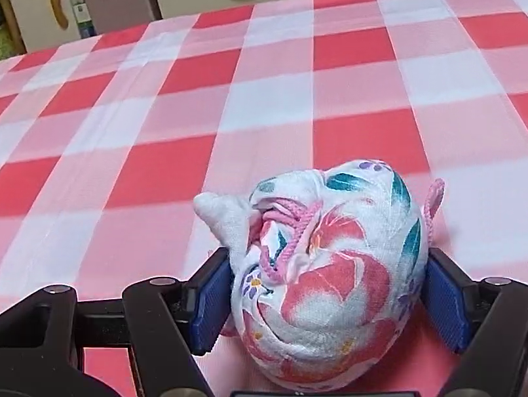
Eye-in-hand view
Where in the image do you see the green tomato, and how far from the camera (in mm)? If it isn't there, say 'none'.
none
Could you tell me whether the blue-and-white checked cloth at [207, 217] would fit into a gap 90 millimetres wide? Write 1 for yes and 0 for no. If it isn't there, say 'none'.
none
